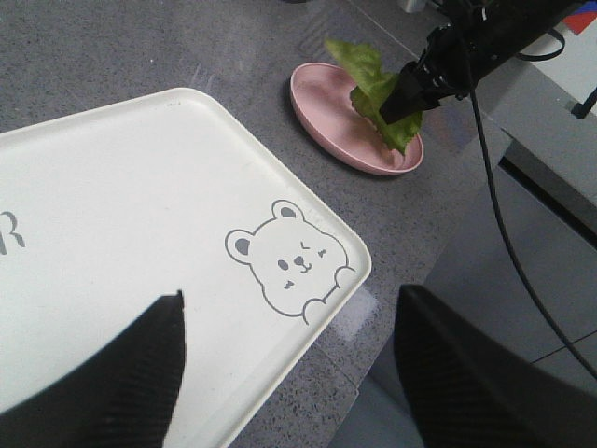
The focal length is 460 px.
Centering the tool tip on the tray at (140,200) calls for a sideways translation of 0.114 m left.
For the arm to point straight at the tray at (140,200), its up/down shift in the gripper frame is 0.062 m down.
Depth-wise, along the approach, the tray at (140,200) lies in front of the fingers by 0.251 m.
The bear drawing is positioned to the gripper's right.
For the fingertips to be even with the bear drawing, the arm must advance 0.259 m.
